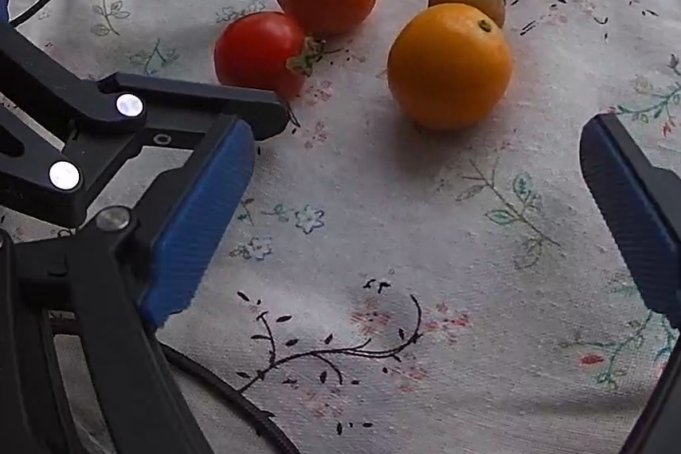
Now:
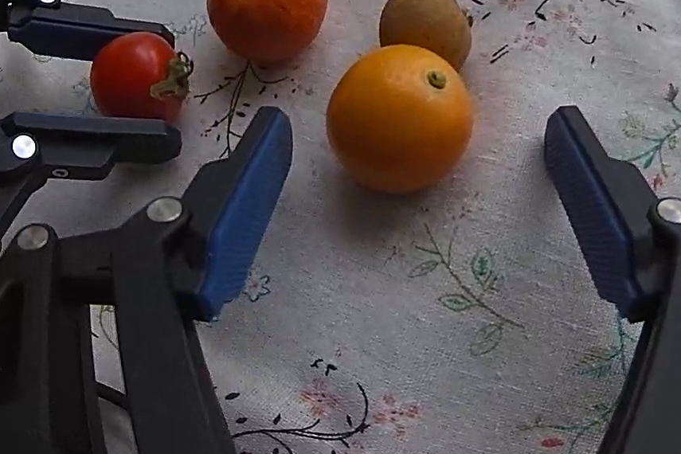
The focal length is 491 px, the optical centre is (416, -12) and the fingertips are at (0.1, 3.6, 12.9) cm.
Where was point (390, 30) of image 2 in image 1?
out of view
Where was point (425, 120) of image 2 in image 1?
[476, 56]
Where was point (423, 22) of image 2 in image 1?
out of view
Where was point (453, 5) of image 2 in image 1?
out of view
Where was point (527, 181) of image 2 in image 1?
[558, 121]
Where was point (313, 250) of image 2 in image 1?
[367, 187]
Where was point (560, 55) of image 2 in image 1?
[578, 30]
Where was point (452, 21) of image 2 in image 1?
out of view
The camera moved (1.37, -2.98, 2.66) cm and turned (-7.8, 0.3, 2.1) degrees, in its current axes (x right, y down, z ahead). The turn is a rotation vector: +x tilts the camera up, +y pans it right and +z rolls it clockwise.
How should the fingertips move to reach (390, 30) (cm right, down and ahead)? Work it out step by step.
In image 1: out of view, so can't triangulate
Depth ≈ 13.6 cm
Right of the camera = (x − centre x) × depth ÷ focal length = (390 − 416) × 13.6 ÷ 491 = -0.7 cm
Down from the camera = (y − centre y) × depth ÷ focal length = (30 − (-12)) × 13.6 ÷ 491 = 1.2 cm
From the fingertips = (right, down, depth) − fingertips = (-0.7, 1.2, 13.6) − (0.1, 3.6, 12.9) = (-0.8, -2.4, 0.7) cm
Would the fingertips close on that exact spot? no
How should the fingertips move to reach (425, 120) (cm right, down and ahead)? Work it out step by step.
In image 1: (476, 56)
Lens distortion: small
With the camera's turn undone = (476, 56) rotated by (7.8, -0.3, -2.1) degrees = (474, -13)
Disparity in y = -13 − 120 = -133 px
Pixels from centre = -13 − (-12) = -1 px
Depth = (focal length × move down − pixels from centre × move ahead) ÷ disparity = (491 × (-2.98) − (-1) × 2.66) ÷ (-133) = (-1463.18 − (-2.66)) ÷ (-133) = -1460.52 ÷ (-133) = 11.0 cm
Right of the camera = (x − centre x) × depth ÷ focal length = (425 − 416) × 11.0 ÷ 491 = 0.2 cm
Down from the camera = (y − centre y) × depth ÷ focal length = (120 − (-12)) × 11.0 ÷ 491 = 3.0 cm
From the fingertips = (right, down, depth) − fingertips = (0.2, 3.0, 11.0) − (0.1, 3.6, 12.9) = (0.1, -0.6, -1.9) cm
Would the fingertips close on that exact spot? maybe
